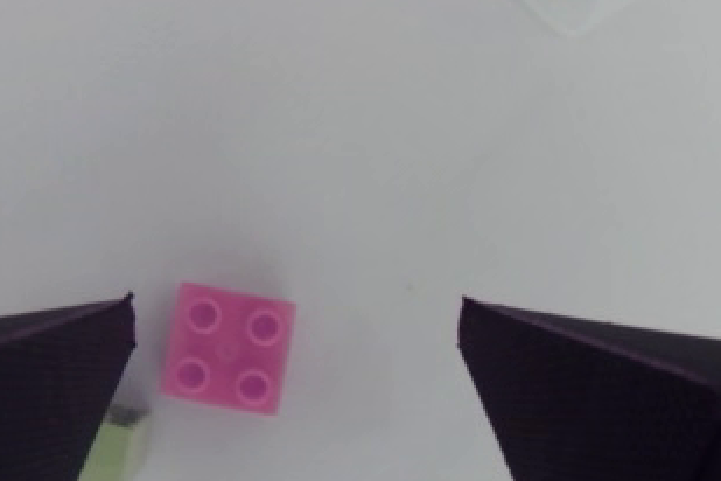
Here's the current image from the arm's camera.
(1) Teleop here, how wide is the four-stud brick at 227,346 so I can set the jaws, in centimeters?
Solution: In reality, the four-stud brick at 227,346 is 3.1 cm wide.
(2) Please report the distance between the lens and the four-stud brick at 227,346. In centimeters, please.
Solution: The range from the camera to the four-stud brick at 227,346 is 13.3 cm.
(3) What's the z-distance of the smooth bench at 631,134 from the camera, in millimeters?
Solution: The range from the camera to the smooth bench at 631,134 is 190 mm.
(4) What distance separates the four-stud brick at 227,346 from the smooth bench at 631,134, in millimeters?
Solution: As the crow flies, the four-stud brick at 227,346 to the smooth bench at 631,134 is 177 mm.
